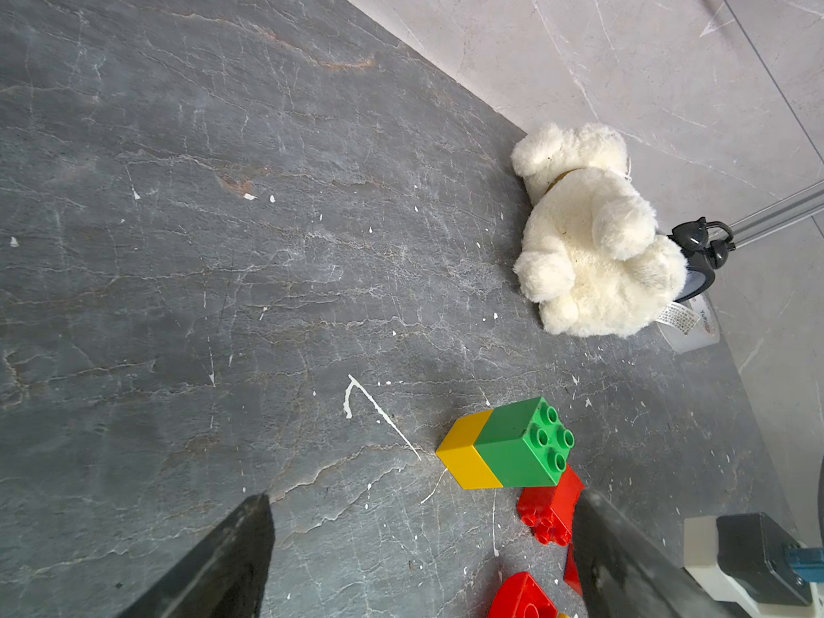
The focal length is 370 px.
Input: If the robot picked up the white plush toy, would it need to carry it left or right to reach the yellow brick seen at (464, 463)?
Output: Left.
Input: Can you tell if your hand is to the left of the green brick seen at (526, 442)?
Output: Yes.
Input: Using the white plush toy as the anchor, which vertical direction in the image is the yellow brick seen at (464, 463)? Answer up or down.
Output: Down.
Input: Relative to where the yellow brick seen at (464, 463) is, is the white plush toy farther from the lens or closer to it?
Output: Farther.
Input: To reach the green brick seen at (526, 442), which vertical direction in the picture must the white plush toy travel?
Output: Down.
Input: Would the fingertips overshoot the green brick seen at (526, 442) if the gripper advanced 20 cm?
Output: Yes.
